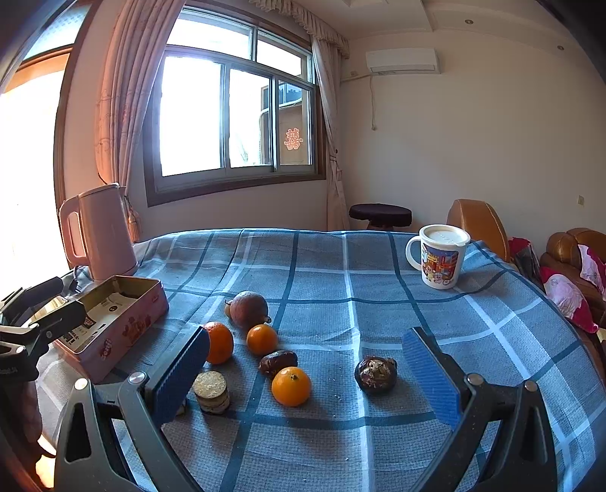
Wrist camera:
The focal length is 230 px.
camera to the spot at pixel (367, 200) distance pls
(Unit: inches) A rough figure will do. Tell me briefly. Somewhere near 98 in.
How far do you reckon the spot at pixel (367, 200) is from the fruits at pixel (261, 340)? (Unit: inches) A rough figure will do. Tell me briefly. Somewhere around 98 in.
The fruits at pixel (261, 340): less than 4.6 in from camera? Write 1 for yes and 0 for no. 0
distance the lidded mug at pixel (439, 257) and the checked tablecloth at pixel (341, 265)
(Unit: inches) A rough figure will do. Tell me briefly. My estimate is 8 in.
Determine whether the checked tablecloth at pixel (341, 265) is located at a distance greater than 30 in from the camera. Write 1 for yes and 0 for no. 0
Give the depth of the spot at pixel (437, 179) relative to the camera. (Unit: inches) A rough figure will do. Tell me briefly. It's 78 in away.
